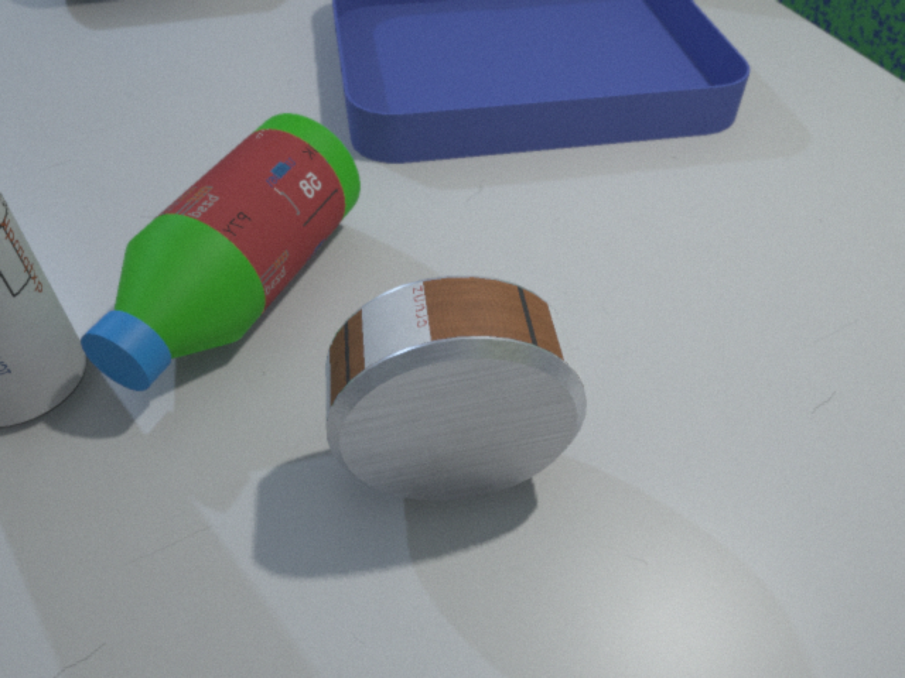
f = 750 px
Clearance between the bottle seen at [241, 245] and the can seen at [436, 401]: 6cm
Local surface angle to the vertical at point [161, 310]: 44°
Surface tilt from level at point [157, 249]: 30°
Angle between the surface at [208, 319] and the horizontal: 82°
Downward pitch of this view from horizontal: 47°
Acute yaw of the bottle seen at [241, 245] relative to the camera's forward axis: 24°
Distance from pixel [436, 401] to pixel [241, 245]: 12cm
